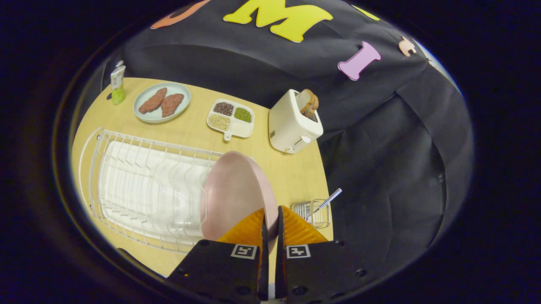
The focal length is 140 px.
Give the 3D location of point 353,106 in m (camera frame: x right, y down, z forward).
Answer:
(0.492, -0.352, 0.694)

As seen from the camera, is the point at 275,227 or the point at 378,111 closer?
the point at 275,227

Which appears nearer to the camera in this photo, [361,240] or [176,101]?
[176,101]

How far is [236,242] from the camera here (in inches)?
2.98

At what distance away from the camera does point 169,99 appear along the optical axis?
334 millimetres

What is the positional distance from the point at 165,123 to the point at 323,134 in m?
0.96

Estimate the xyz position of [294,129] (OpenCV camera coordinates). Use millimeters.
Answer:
(63, -93, 410)

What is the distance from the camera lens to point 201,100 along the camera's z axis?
0.44 metres

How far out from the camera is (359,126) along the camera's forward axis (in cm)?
78.9

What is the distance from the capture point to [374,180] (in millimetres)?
650

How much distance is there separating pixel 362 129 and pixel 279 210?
914 millimetres

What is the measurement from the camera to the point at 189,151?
324mm

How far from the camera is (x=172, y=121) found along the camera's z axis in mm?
327

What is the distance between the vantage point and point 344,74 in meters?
0.49

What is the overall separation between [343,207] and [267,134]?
74.6cm

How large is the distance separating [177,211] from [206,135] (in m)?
0.27

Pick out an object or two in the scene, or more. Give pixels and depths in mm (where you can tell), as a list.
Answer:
- bench (291, 173): 503 mm
- pink plate (234, 196): 214 mm
- blue plate (162, 102)
- green tube (118, 86)
- divided tray (230, 118): 448 mm
- white dish rack (139, 190)

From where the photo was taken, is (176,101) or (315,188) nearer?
(176,101)
